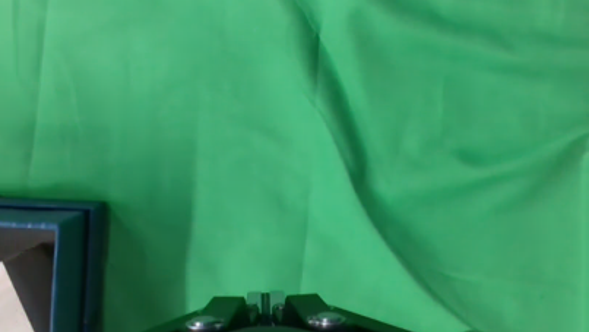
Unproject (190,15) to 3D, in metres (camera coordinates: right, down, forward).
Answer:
(-0.067, -0.097, 0.417)

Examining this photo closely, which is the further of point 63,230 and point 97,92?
point 97,92

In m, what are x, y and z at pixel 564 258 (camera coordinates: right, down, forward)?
(0.171, 0.058, 0.428)

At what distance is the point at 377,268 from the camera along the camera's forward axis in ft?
1.398

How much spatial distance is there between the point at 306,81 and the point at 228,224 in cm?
10.4

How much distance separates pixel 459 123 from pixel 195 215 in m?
0.179

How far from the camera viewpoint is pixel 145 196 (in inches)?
16.65

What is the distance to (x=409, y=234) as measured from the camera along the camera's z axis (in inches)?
16.76

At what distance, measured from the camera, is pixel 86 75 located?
16.43 inches

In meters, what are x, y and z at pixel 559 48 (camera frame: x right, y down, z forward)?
(0.168, -0.075, 0.422)

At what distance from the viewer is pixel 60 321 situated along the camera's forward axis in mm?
356

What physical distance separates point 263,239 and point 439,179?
11.8 centimetres

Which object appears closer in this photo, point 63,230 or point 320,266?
point 63,230

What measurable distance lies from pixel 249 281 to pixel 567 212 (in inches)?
8.13

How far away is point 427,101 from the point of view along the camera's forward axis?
42.2cm

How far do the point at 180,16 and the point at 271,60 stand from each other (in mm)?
65

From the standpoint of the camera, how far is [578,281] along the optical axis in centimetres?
42.9

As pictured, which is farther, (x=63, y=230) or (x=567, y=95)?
(x=567, y=95)

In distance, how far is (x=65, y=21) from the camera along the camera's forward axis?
41.5cm

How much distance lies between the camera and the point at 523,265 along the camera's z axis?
1.406 feet

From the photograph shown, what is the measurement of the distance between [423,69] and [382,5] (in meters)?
0.049
